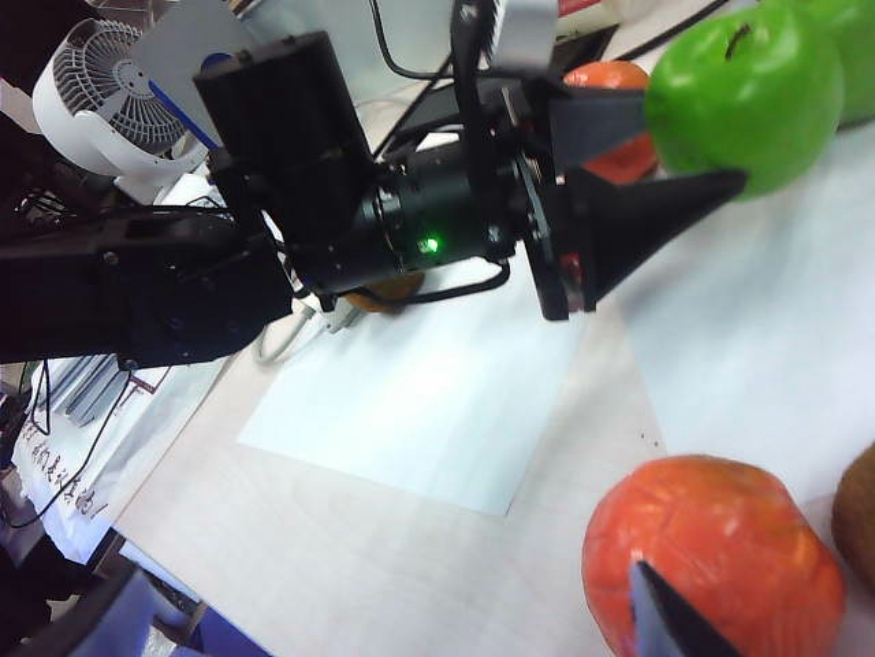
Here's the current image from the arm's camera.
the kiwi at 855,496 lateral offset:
Right by 130 mm.
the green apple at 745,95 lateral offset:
Right by 126 mm.
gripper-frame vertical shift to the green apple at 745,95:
Up by 30 mm.
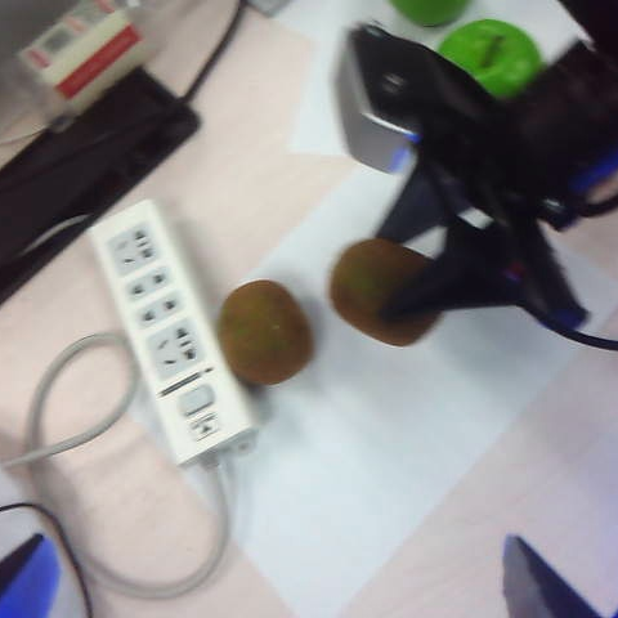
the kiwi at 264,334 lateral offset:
Left by 36 mm.
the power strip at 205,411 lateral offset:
Left by 75 mm.
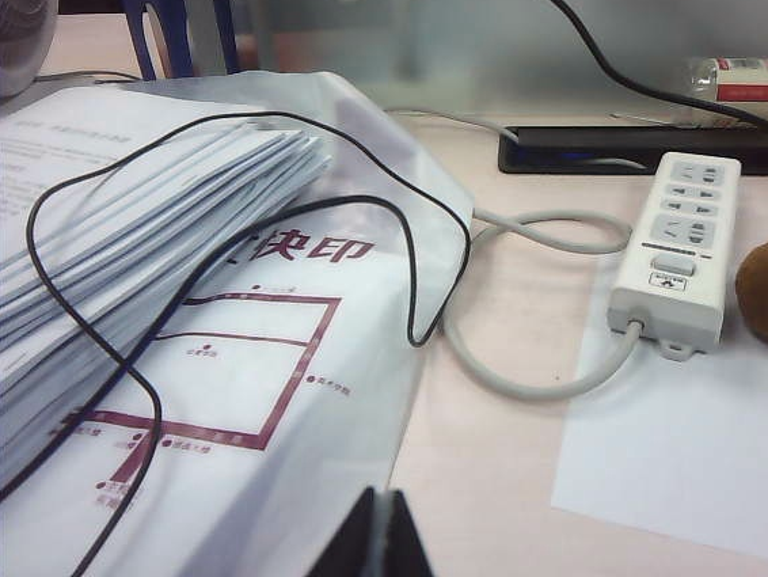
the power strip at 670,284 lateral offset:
Right by 130 mm.
